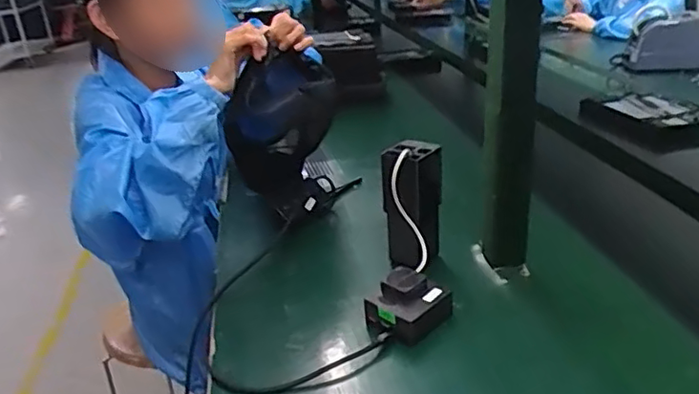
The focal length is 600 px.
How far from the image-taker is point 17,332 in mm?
1920

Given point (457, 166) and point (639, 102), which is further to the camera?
point (639, 102)

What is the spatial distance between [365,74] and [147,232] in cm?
80.0

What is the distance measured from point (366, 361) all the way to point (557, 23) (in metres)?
1.81

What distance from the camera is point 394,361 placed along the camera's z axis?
2.022 feet

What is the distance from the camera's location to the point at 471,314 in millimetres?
686

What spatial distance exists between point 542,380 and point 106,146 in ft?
1.99

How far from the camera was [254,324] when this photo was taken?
69.5cm

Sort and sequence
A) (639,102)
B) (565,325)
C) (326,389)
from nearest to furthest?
(326,389)
(565,325)
(639,102)

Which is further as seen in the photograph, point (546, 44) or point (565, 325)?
point (546, 44)

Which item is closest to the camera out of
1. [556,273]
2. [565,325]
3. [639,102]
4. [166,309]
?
[565,325]

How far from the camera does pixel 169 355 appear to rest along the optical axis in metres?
1.05

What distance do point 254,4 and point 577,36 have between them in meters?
1.28

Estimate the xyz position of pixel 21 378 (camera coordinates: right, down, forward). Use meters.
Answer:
(-0.962, 0.531, 1.750)

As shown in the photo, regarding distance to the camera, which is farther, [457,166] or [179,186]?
[457,166]

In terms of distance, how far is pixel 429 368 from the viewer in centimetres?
60.6

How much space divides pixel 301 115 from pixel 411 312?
1.080 ft

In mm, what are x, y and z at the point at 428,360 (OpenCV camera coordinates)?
(82, 169, 619)

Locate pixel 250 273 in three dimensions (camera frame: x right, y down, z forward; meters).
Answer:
(-0.127, 0.098, 0.767)

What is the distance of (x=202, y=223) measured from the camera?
0.95 meters

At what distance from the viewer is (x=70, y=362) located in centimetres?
170.4

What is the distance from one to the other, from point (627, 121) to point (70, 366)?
5.211 feet

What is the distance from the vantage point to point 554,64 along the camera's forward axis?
1890mm
